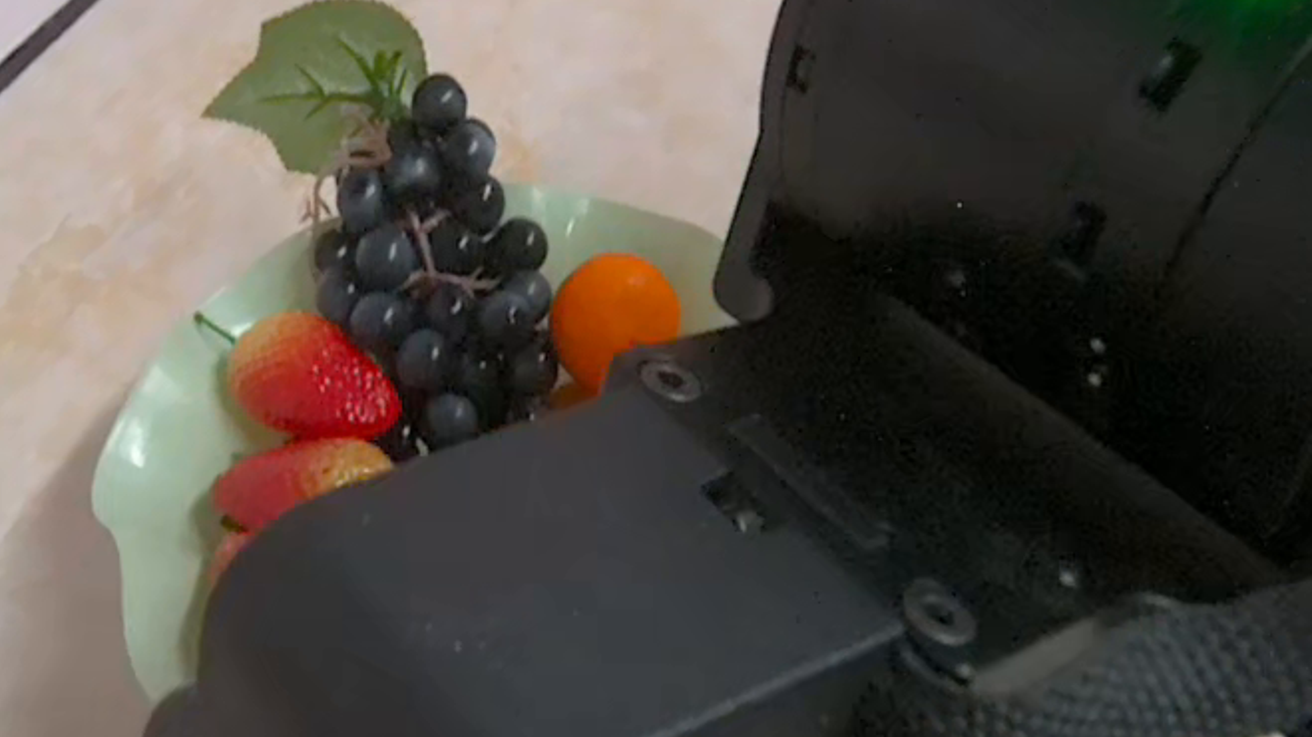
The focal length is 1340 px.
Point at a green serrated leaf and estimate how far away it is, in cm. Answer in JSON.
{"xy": [343, 60], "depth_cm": 45.0}
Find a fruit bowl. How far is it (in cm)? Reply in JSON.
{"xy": [172, 441], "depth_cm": 42.5}
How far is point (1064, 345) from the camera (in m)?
0.131
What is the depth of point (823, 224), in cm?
15.4
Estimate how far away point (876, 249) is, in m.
0.149
